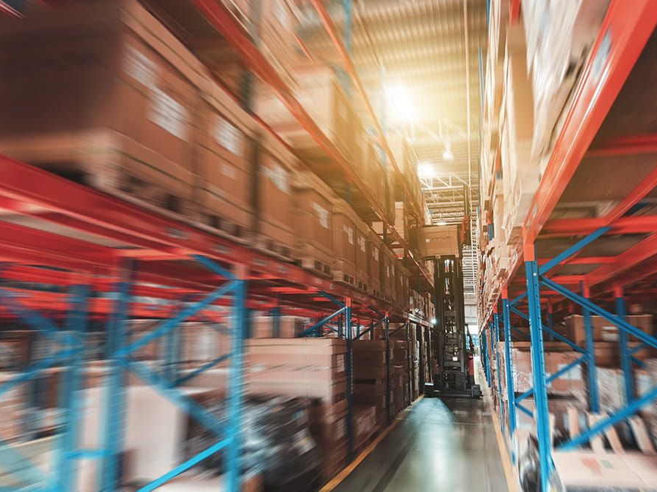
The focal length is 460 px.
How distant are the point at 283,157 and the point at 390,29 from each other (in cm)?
543

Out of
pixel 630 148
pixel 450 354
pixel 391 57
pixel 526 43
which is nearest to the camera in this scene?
pixel 630 148

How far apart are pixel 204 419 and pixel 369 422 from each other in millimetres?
4370

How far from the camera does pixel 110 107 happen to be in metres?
1.95

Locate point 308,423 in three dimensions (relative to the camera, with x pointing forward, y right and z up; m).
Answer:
(4.84, -0.22, -1.88)

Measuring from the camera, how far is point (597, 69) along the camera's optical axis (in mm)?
1285

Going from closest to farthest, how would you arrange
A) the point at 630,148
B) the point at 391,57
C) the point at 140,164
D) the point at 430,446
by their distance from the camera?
1. the point at 630,148
2. the point at 140,164
3. the point at 430,446
4. the point at 391,57

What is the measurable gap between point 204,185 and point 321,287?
227cm

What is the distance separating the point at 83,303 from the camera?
3.78m

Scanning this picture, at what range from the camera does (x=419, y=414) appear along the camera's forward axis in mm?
9799

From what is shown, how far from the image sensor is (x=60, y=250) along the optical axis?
2.79 m

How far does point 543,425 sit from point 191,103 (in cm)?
297

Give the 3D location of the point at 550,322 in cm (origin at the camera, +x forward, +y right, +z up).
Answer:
(701, 337, -116)

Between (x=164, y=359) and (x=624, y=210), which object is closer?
(x=624, y=210)

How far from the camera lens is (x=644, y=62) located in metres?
1.30

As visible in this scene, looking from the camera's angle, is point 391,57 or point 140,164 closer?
point 140,164

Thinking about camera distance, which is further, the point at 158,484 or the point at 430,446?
the point at 430,446

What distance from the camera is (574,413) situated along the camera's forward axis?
352cm

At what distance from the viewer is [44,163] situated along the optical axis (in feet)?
6.32

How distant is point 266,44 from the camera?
11.4 feet

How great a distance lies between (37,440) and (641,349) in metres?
7.56

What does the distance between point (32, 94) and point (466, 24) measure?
23.6ft

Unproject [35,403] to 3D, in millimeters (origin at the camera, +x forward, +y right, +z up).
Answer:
(7171, -4636, -2496)
